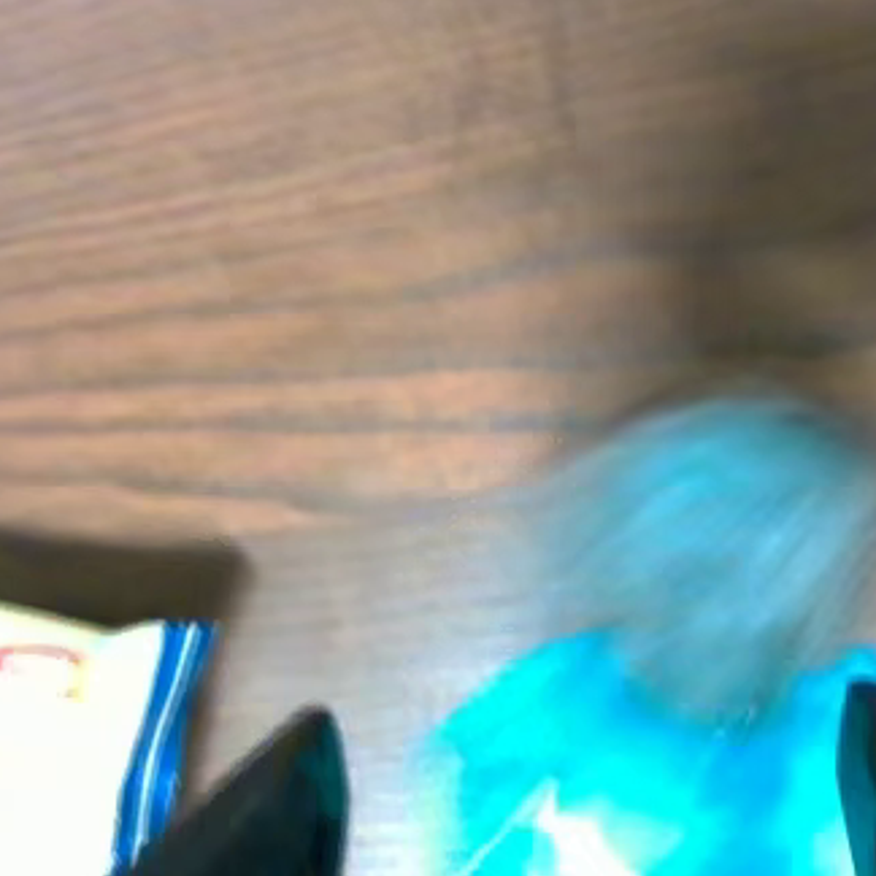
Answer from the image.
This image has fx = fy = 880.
The Euclidean distance from the gripper fingertips to the bottle seen at [685, 655] is 11.7 cm.
